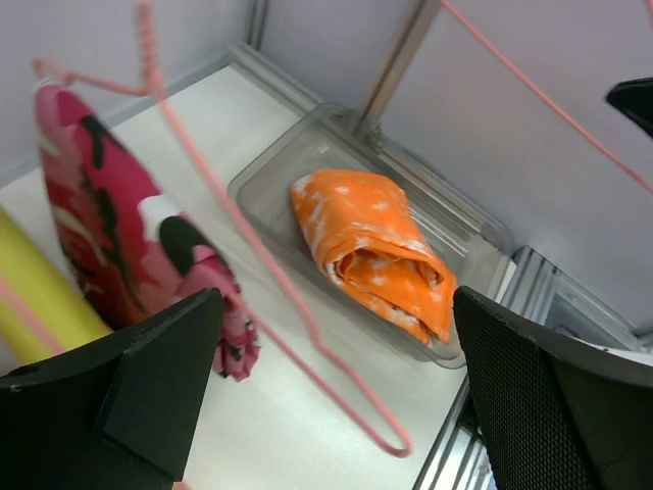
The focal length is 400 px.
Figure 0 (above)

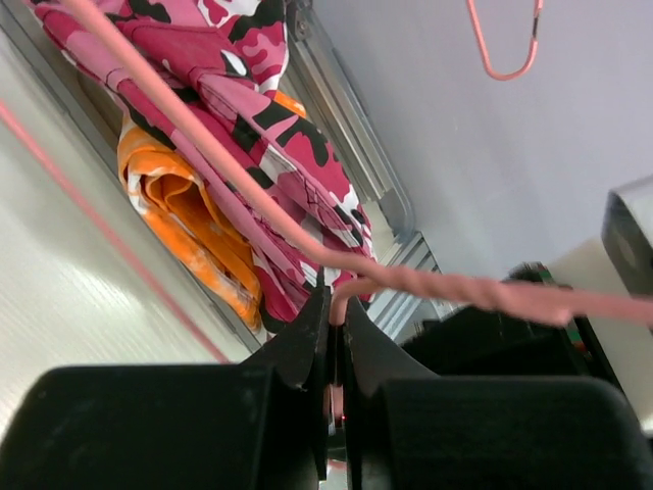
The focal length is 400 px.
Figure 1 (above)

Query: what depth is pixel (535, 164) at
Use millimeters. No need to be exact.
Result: 495
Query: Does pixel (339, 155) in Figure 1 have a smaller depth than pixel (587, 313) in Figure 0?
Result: yes
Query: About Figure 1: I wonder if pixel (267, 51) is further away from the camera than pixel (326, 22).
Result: no
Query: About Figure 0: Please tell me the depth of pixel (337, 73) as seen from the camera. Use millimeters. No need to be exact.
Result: 813
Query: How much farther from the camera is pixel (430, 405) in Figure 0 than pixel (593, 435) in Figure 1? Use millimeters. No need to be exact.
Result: 571
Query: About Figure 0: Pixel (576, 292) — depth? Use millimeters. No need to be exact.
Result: 800
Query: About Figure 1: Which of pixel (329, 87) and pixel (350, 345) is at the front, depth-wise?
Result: pixel (350, 345)
